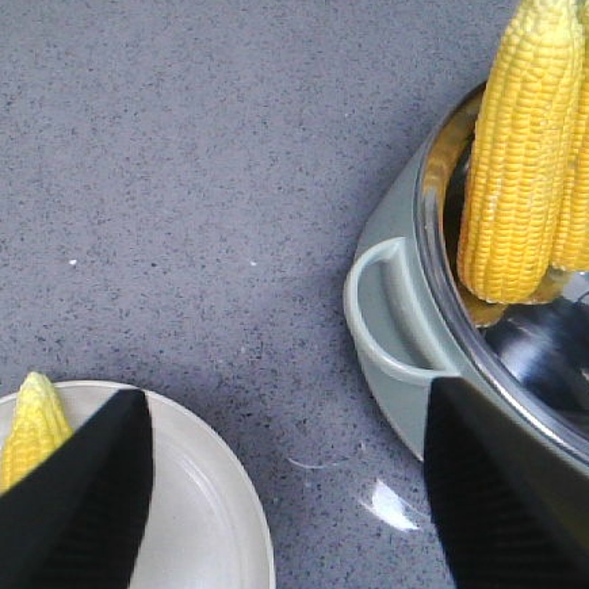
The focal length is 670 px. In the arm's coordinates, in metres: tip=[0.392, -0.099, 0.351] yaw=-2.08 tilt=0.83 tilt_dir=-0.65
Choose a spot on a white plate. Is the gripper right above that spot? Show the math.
White plate: pixel (205, 558)
Spot straight below the gripper: (201, 529)
Gap right in the picture ≈ 0.003 m
Gap up in the picture ≈ -0.013 m
Picture right, in the arm's axes = (cos(yaw), sin(yaw)) = (cos(-2.08), sin(-2.08)) = (-0.487, -0.873)
Picture up, in the arm's axes = (-sin(yaw), cos(yaw)) = (0.873, -0.487)
Move = gap right × picture right + gap up × picture up = 0.003 × (-0.487, -0.873) + (-0.013) × (0.873, -0.487) = (-0.013, 0.004) m
Target = tip + move = (0.392, -0.099) + (-0.013, 0.004) = (0.379, -0.095) m
Distance to move = √((-0.013)² + 0.004²) = 0.014 m
Lined up (within 0.02 m)? 0.014 < 0.02, so yes
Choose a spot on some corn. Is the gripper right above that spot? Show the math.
Corn: pixel (534, 84)
Spot straight below the gripper: (201, 529)
Gap right in the picture ≈ 0.131 m
Gap up in the picture ≈ 0.178 m
Picture right, in the arm's axes = (cos(yaw), sin(yaw)) = (cos(-2.08), sin(-2.08)) = (-0.487, -0.873)
Picture up, in the arm's axes = (-sin(yaw), cos(yaw)) = (0.873, -0.487)
Move = gap right × picture right + gap up × picture up = 0.131 × (-0.487, -0.873) + 0.178 × (0.873, -0.487) = (0.092, -0.201) m
Target = tip + move = (0.392, -0.099) + (0.092, -0.201) = (0.484, -0.300) m
Distance to move = √(0.092² + (-0.201)²) = 0.221 m
Lined up (within 0.02 m)? 0.221 ≥ 0.02, so no
